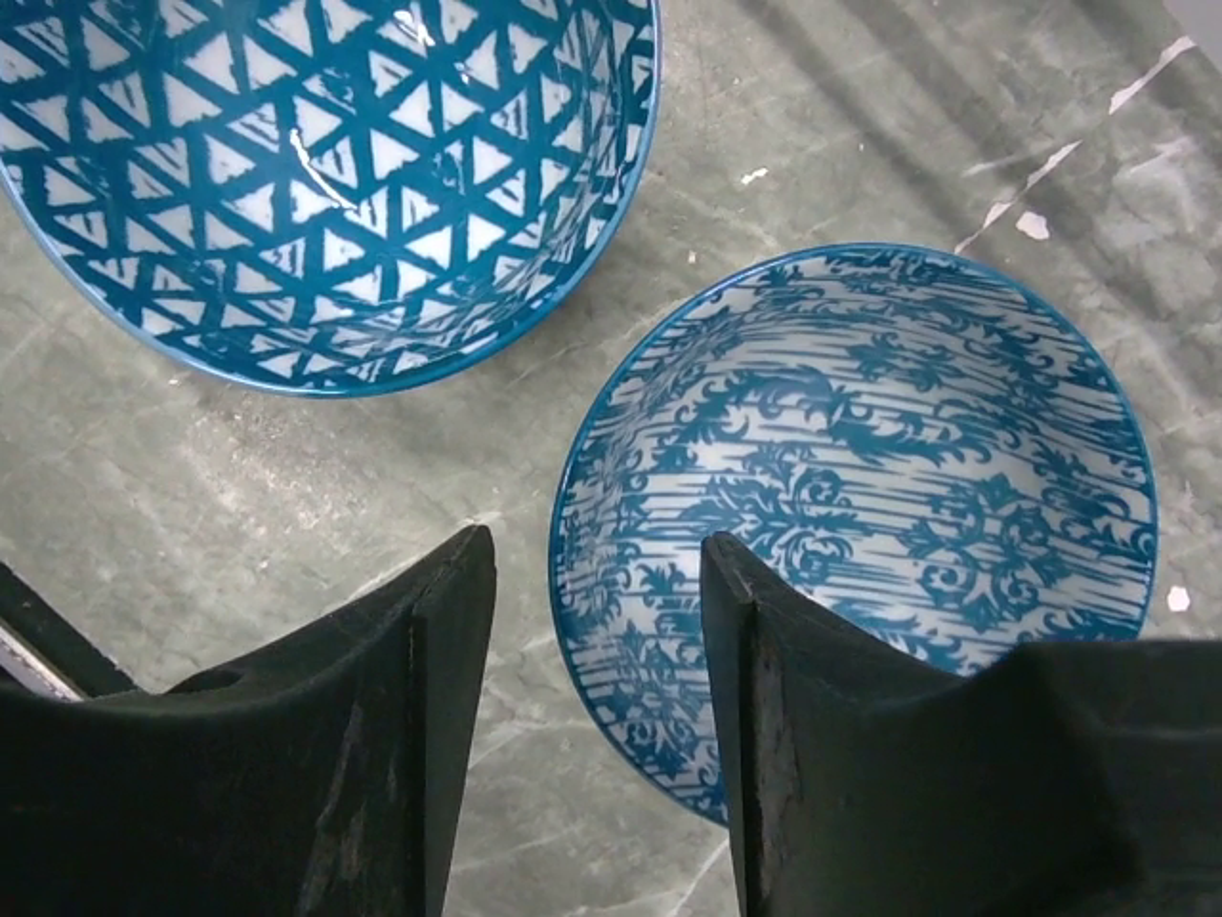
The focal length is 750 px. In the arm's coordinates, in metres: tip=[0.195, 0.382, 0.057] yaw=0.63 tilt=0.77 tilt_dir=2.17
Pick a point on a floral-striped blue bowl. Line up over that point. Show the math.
Floral-striped blue bowl: at (860, 497)
Spot straight below the gripper: (609, 525)
Gap right in the picture: about 0.062 m
Gap up in the picture: about 0.002 m
Picture right, in the arm's axes = (cos(yaw), sin(yaw)) = (cos(0.63), sin(0.63)) = (0.808, 0.589)
Picture up, in the arm's axes = (-sin(yaw), cos(yaw)) = (-0.589, 0.808)
Move = gap right * picture right + gap up * picture up = 0.062 * (0.808, 0.589) + 0.002 * (-0.589, 0.808) = (0.049, 0.038) m
New position = tip + move = (0.195, 0.382) + (0.049, 0.038) = (0.244, 0.420) m
Length of the move = sqrt(0.049^2 + 0.038^2) = 0.062 m
Lined up before moving (within 0.02 m)? 0.062 >= 0.02, so no
